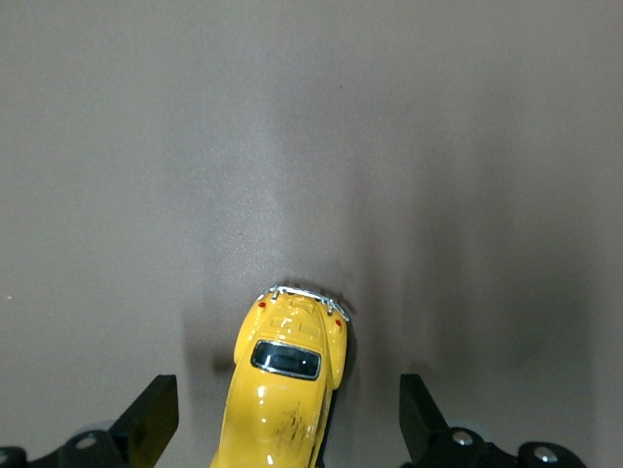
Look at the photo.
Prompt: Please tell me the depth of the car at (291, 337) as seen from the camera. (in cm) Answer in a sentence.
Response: From the lens, the car at (291, 337) is about 14.3 centimetres away.

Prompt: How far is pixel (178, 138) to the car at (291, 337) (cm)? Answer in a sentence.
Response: The real-world distance between pixel (178, 138) and the car at (291, 337) is approximately 10.1 centimetres.

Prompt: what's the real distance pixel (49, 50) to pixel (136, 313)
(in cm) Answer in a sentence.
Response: In the real scene, pixel (49, 50) and pixel (136, 313) are separated by 12.7 centimetres, point to point.

